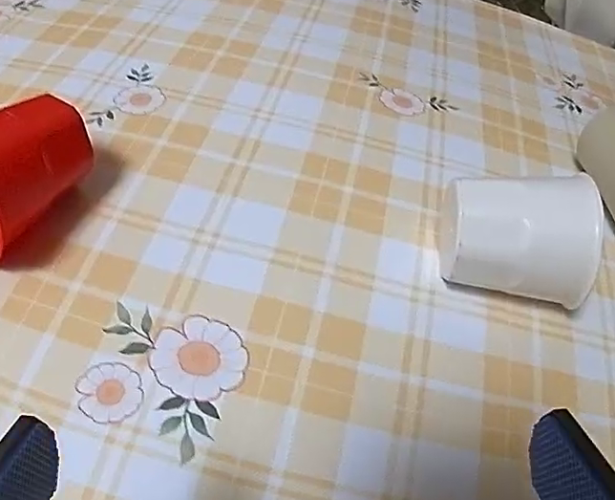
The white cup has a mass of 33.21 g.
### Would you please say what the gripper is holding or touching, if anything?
The gripper does not appear to be holding anything.

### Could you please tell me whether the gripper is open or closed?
It is open.

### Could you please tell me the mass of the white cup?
The white cup has a mass of 33.21 g.

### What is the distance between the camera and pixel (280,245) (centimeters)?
approx. 28.1 cm

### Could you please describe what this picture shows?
A red cup and a white cup lie on their sides on a yellow and white checked tablecloth with a floral pattern, with a pale object partly visible at the right edge and two dark gripper fingertips at the bottom corners.

